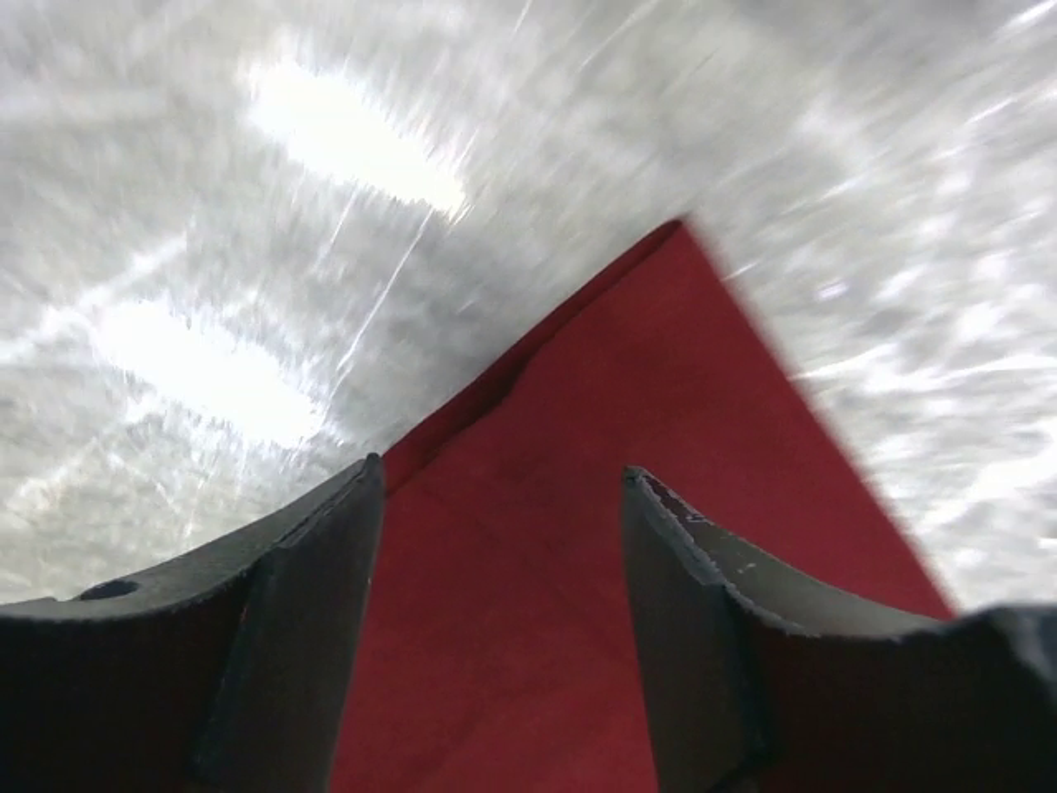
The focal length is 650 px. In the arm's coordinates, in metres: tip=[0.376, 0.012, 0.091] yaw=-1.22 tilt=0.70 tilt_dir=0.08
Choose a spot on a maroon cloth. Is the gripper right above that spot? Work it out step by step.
Maroon cloth: pixel (497, 676)
Going straight down, the gripper lands at: (459, 402)
Gap right in the picture ≈ 0.014 m
Gap up in the picture ≈ -0.113 m
Picture right, in the arm's axes = (cos(yaw), sin(yaw)) = (cos(-1.22), sin(-1.22)) = (0.344, -0.939)
Picture up, in the arm's axes = (-sin(yaw), cos(yaw)) = (0.939, 0.344)
Move = gap right × picture right + gap up × picture up = 0.014 × (0.344, -0.939) + (-0.113) × (0.939, 0.344) = (-0.101, -0.052) m
Goal = tip + move = (0.376, 0.012) + (-0.101, -0.052) = (0.275, -0.040) m
Distance to move = √((-0.101)² + (-0.052)²) = 0.114 m
Lined up (within 0.02 m)? 0.114 ≥ 0.02, so no
